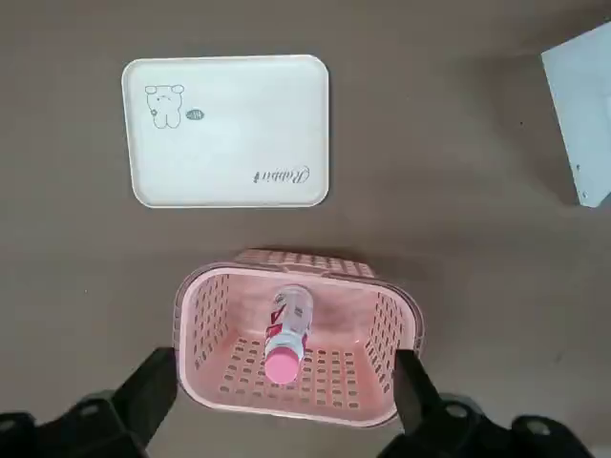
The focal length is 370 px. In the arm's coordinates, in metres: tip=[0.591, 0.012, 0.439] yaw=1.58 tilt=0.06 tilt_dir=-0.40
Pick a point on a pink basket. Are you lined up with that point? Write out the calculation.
Pink basket: pixel (206, 399)
Where the gripper would land: (313, 215)
Offset right in the image ≈ -0.135 m
Offset up in the image ≈ -0.219 m
Image right, in the arm's axes = (cos(yaw), sin(yaw)) = (cos(1.58), sin(1.58)) = (-0.009, 1.000)
Image up, in the arm's axes = (-sin(yaw), cos(yaw)) = (-1.000, -0.009)
Move = offset right · image right + offset up · image up = -0.135 · (-0.009, 1.000) + (-0.219) · (-1.000, -0.009) = (0.220, -0.133) m
Goal = tip + move = (0.591, 0.012) + (0.220, -0.133) = (0.811, -0.121) m
Length of the move = √(0.220² + (-0.133)²) = 0.257 m
Lined up (within 0.02 m)? 0.257 ≥ 0.02, so no
